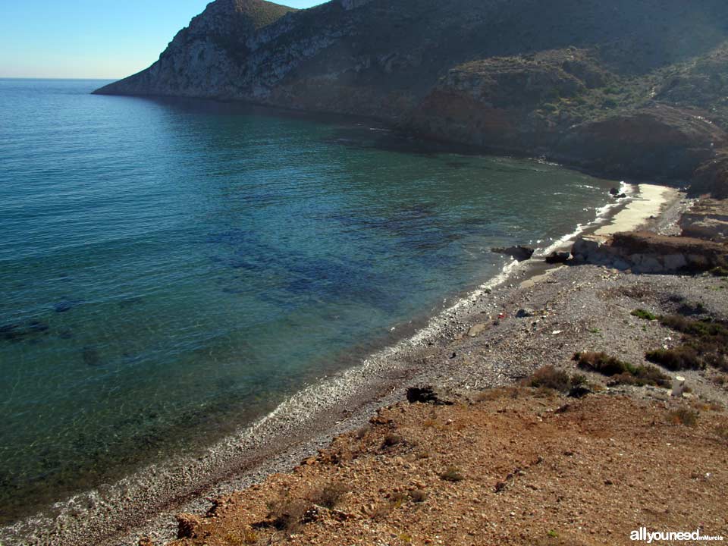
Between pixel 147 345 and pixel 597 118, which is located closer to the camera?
pixel 147 345

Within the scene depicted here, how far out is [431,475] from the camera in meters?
15.1

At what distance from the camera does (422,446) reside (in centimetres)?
1686

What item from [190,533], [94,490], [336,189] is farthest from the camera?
[336,189]

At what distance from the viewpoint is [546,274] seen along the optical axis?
36.4 meters

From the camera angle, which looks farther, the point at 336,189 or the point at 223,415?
the point at 336,189

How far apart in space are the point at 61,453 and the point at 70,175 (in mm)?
49637

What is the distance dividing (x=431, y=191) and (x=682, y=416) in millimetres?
45024

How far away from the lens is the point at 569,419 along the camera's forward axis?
17.9 meters

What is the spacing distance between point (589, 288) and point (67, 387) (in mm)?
30189

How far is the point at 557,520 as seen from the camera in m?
12.3

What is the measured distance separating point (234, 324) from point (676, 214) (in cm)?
4523

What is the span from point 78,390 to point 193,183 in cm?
4120

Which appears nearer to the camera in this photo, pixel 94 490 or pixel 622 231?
pixel 94 490

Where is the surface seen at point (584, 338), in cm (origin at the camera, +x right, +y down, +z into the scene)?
(1104, 329, 2425)

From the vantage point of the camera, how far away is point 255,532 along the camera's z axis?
43.8 feet

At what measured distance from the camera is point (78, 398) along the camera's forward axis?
2220 cm

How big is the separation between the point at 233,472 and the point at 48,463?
285 inches

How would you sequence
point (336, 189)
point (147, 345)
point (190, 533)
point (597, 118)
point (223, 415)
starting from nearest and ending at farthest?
point (190, 533) < point (223, 415) < point (147, 345) < point (336, 189) < point (597, 118)

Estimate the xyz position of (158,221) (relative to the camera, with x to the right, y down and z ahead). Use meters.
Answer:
(-19.26, -4.79, 45.25)

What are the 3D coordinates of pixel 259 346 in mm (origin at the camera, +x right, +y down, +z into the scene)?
(-5763, 4045, 26734)

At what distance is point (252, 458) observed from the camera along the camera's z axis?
1938 centimetres

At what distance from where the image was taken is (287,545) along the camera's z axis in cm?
1217
